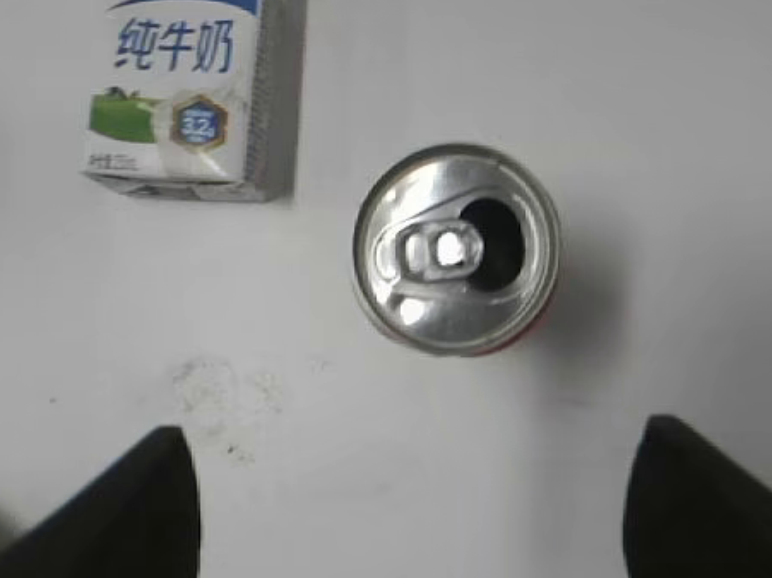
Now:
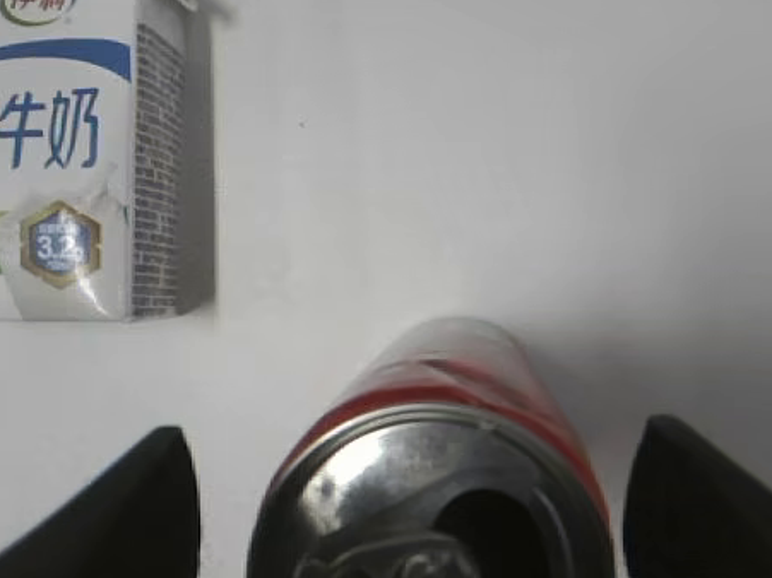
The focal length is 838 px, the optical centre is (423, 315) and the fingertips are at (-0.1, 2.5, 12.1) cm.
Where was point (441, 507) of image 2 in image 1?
[463, 208]
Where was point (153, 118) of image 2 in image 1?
[266, 46]
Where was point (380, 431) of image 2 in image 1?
[430, 163]
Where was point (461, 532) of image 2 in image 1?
[473, 222]
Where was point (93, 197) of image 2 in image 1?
[224, 93]
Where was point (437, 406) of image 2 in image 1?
[464, 150]
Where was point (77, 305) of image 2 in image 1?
[206, 168]
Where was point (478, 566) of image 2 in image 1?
[482, 238]
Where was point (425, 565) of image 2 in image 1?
[452, 234]
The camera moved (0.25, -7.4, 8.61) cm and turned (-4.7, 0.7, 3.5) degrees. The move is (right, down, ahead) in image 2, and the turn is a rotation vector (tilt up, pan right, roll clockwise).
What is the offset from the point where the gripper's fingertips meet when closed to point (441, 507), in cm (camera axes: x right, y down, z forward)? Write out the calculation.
Same point in image 1: (463, 208)
Lens distortion: small
Without the rotation = (463, 208) rotated by (4.7, -0.7, -3.5) degrees = (444, 135)
Disparity in y = 135 − 507 = -372 px
Pixels from centre = 135 − 315 = -180 px
Depth = (focal length × move down − pixels from centre × move ahead) / disparity = (838 × (-7.4) − (-180) × 8.61) / (-372) = (-6201.2 − (-1549.8)) / (-372) = -4651.4 / (-372) = 12.5 cm
Right of the camera = (x − centre x) × depth / focal length = (441 − 423) × 12.5 / 838 = 0.3 cm
Down from the camera = (y − centre y) × depth / focal length = (507 − 315) × 12.5 / 838 = 2.9 cm
Offset = (right, down, depth) − fingertips = (0.3, 2.9, 12.5) − (-0.1, 2.5, 12.1) = (0.4, 0.4, 0.4) cm
Is that point where the fingertips would close? yes
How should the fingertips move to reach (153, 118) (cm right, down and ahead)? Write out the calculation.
Same point in image 1: (266, 46)
Lens distortion: small
Without the rotation = (266, 46) rotated by (4.7, -0.7, -3.5) degrees = (232, -22)
Disparity in y = -22 − 118 = -140 px
Pixels from centre = -22 − 315 = -337 px
Depth = (focal length × move down − pixels from centre × move ahead) / disparity = (838 × (-7.4) − (-337) × 8.61) / (-140) = (-6201.2 − (-2901.57)) / (-140) = -3299.63 / (-140) = 23.6 cm
Right of the camera = (x − centre x) × depth / focal length = (153 − 423) × 23.6 / 838 = -7.6 cm
Down from the camera = (y − centre y) × depth / focal length = (118 − 315) × 23.6 / 838 = -5.5 cm
Offset = (right, down, depth) − fingertips = (-7.6, -5.5, 23.6) − (-0.1, 2.5, 12.1) = (-7.5, -8.0, 11.5) cm
Is that point where the fingertips would close? no
